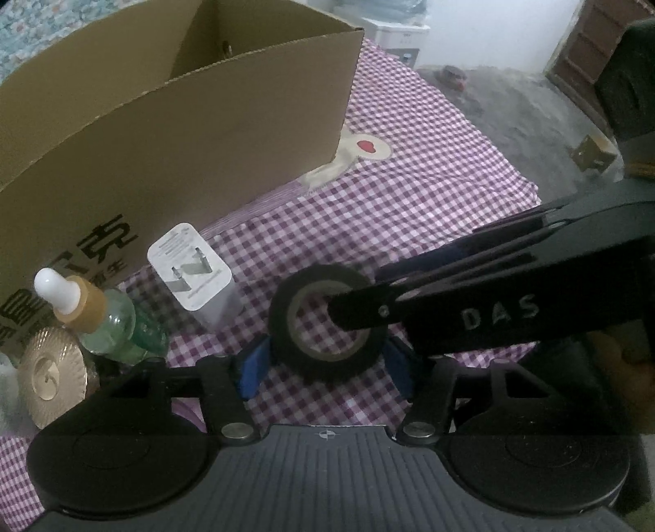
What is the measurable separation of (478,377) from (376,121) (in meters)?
0.239

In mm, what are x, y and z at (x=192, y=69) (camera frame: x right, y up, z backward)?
(-146, 216, -257)

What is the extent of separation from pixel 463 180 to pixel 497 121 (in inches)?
55.00

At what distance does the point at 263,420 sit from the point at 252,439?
3.50 inches

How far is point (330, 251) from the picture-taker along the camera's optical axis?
0.186 metres

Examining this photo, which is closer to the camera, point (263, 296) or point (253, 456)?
point (253, 456)

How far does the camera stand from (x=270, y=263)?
17.7cm

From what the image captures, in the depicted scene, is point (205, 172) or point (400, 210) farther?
point (400, 210)

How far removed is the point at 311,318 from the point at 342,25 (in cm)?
17.8

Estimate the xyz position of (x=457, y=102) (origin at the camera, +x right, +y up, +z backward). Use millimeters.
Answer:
(608, 799, -1215)

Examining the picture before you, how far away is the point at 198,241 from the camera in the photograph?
13.2 centimetres

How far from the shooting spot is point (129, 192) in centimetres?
11.4

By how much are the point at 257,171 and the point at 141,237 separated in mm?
76

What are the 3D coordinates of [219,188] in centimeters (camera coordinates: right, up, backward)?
(-6.0, 4.5, -15.9)

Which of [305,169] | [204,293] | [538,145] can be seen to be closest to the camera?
[204,293]

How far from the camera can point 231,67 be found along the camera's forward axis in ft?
0.326

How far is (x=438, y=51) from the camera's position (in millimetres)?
1214

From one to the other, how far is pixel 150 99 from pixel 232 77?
35mm

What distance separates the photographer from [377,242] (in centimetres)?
19.3

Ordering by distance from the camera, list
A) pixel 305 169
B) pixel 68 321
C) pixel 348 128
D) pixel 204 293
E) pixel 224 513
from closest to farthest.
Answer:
pixel 224 513
pixel 68 321
pixel 204 293
pixel 305 169
pixel 348 128

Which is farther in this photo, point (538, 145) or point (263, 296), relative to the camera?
point (538, 145)

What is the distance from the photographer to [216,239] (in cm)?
17.8

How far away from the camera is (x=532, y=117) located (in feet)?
4.441
